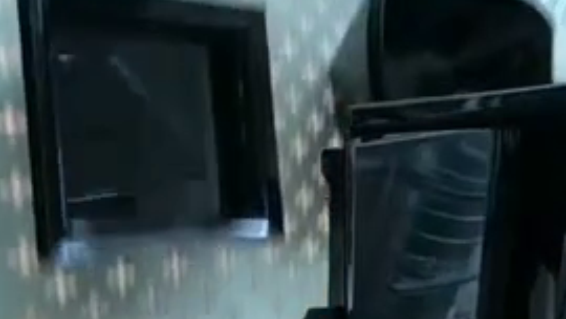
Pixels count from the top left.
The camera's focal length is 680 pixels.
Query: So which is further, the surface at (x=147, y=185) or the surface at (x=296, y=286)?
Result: The surface at (x=296, y=286).
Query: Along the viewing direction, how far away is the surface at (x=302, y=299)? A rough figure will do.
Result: 21 centimeters.
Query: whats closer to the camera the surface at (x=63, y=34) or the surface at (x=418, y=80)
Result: The surface at (x=63, y=34).
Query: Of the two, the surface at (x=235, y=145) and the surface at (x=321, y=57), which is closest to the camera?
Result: The surface at (x=235, y=145).
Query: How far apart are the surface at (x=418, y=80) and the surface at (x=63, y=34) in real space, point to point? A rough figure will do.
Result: 11 centimeters.
